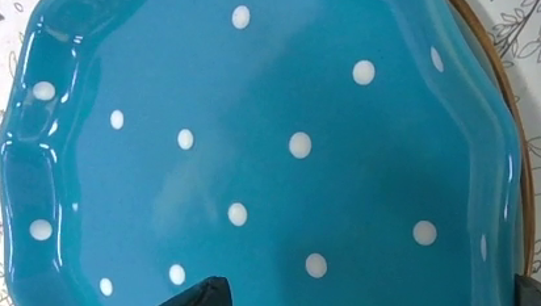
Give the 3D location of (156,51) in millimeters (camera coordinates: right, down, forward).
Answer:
(-37, -33, 207)

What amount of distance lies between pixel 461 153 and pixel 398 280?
41 millimetres

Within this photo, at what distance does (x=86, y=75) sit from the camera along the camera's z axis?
0.743 feet

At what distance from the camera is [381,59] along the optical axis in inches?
6.15

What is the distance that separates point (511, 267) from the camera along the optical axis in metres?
0.130

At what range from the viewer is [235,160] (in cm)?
18.9

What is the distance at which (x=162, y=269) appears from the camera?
8.18 inches

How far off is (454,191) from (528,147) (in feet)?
0.111

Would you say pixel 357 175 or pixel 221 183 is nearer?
pixel 357 175

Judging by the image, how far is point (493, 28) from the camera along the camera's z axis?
0.545 feet

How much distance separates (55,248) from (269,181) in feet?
0.340

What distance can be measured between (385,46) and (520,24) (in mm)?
43

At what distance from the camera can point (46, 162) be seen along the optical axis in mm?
236

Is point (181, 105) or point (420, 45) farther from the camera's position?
point (181, 105)

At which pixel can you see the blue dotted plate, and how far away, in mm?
[255, 201], 184 mm

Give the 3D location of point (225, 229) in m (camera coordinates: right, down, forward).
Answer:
(-0.014, 0.025, 0.191)

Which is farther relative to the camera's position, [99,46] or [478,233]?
[99,46]

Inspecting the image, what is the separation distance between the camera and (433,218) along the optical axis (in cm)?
14.9
